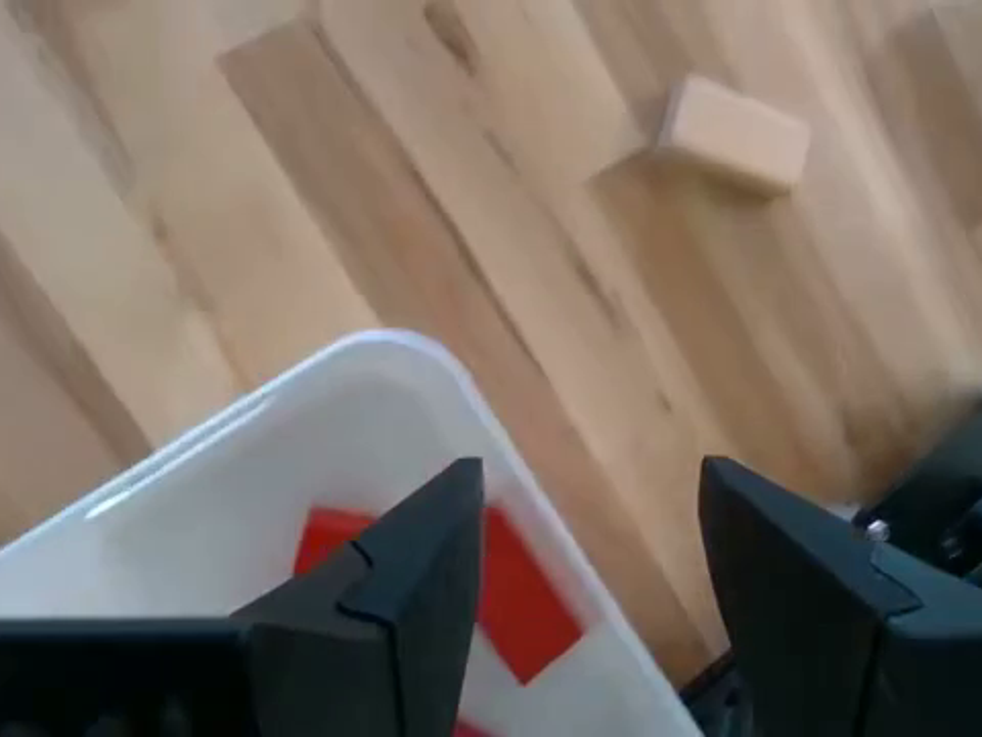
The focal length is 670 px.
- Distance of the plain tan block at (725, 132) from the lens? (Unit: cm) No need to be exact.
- 27 centimetres
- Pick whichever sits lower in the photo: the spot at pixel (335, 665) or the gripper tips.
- The spot at pixel (335, 665)
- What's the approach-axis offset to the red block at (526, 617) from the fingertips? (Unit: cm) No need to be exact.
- 11 centimetres
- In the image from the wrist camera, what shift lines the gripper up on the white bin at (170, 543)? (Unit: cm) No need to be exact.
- Left: 14 centimetres / down: 8 centimetres
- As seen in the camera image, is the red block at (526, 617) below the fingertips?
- Yes
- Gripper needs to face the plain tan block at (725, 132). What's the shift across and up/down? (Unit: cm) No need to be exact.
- Right: 7 centimetres / up: 5 centimetres
